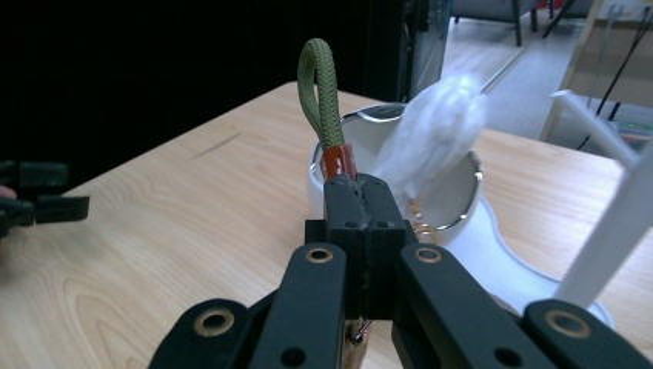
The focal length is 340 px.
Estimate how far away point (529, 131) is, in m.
1.683
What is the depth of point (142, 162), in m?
0.449
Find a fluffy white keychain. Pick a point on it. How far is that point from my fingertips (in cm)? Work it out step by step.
Where the fingertips would meet: at (352, 203), depth: about 11.2 cm
Fluffy white keychain: at (431, 139), depth: about 18.8 cm
Forward = object depth - fingertip depth = 18.8 - 11.2 = 7.6 cm
Right of the fingertips: about 5.1 cm
Down from the fingertips: about -3.2 cm
Distance = sqrt(forward^2 + right^2 + down^2) = sqrt(7.6^2 + 5.1^2 + (-3.2)^2) = 9.7 cm
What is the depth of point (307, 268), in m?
0.068
